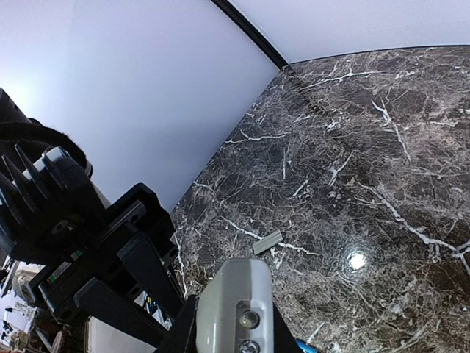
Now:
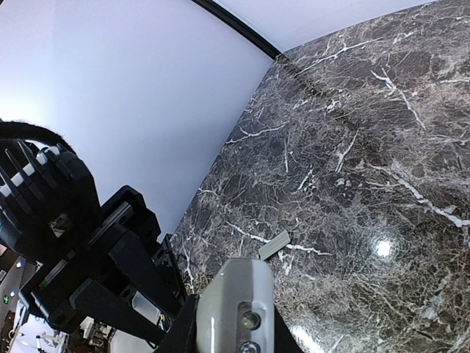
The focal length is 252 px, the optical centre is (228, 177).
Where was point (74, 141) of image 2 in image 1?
[80, 121]
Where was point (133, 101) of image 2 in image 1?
[142, 90]
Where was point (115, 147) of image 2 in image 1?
[119, 132]
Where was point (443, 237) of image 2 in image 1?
[412, 250]
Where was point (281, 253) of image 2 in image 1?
[273, 249]
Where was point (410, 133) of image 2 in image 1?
[397, 162]
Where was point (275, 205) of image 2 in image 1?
[271, 207]
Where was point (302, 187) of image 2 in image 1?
[297, 194]
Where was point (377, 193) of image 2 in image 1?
[363, 208]
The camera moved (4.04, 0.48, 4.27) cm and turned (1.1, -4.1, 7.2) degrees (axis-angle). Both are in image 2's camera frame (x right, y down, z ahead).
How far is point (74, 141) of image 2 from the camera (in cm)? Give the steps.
Match in image 1: (80, 121)
Lens distortion: too large to triangulate
Depth by eye: about 64.2 cm
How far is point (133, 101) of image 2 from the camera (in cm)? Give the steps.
Match in image 1: (142, 90)
Lens distortion: too large to triangulate
Depth by eye: about 68.7 cm
